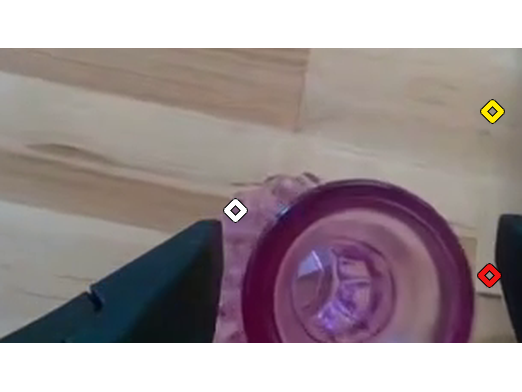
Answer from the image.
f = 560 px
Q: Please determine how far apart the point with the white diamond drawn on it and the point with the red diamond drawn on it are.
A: About 9.5 cm.
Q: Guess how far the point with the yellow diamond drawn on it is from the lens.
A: About 20.8 cm.
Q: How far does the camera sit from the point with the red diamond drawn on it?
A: About 20.1 cm.
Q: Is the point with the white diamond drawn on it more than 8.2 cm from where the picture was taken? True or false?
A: True.
